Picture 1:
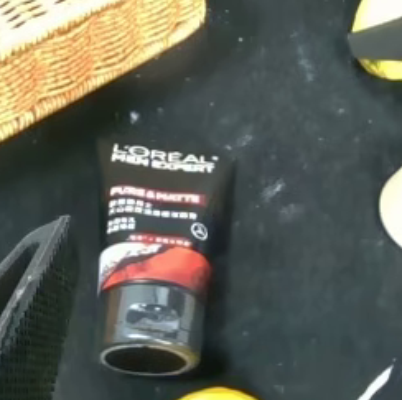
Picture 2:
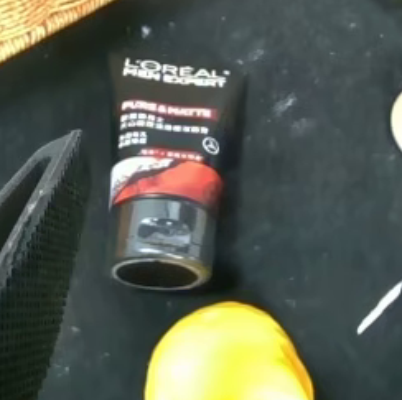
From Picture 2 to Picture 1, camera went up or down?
Up.
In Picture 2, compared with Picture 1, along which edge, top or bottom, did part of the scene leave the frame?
Top.
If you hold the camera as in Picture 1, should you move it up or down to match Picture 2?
Down.
